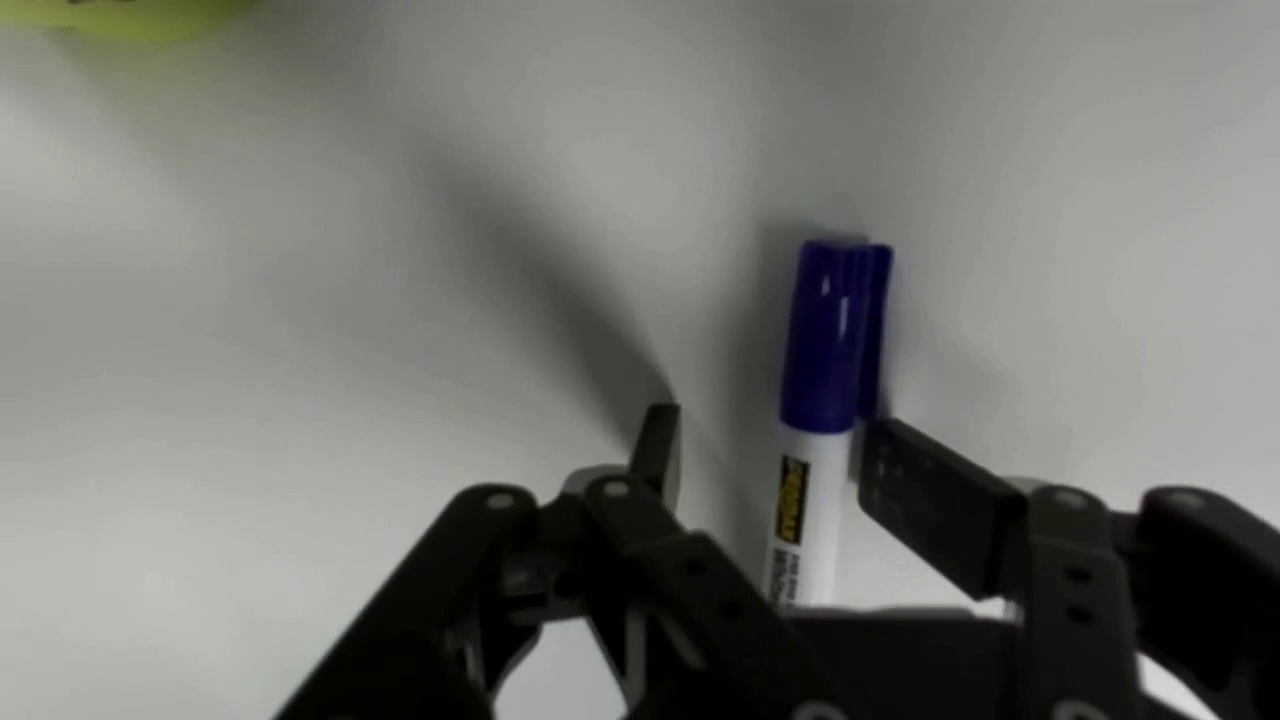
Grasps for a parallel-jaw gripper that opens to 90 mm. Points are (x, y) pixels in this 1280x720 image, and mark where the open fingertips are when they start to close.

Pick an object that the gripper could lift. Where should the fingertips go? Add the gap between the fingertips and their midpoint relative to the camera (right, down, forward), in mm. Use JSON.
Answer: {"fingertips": [[795, 589], [838, 209]], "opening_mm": 89, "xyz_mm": [37, 11, 160]}

